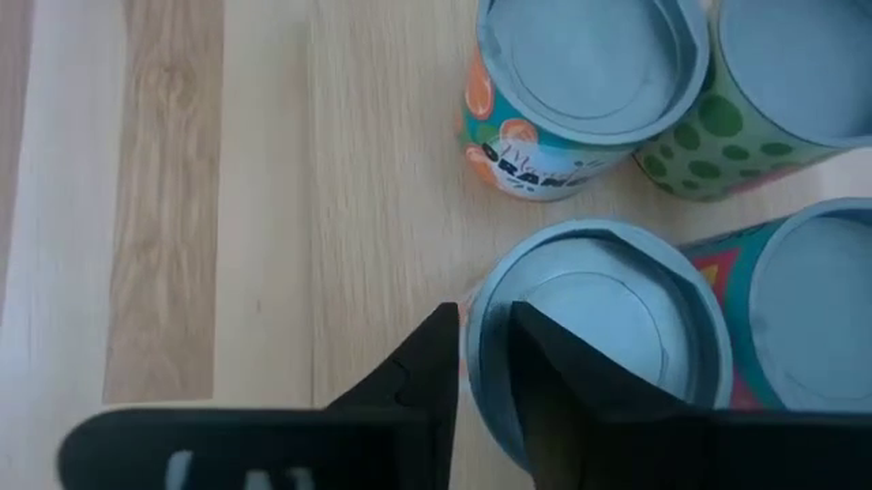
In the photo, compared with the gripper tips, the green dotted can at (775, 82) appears higher.
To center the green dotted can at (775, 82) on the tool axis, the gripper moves 0.085 m right and 0.056 m up.
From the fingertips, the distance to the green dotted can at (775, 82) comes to 0.109 m.
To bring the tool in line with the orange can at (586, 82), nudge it right.
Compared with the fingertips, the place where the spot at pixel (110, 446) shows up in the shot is lower.
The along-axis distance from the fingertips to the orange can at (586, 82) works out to 0.032 m.
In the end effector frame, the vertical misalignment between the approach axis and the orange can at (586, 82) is 0.056 m up.
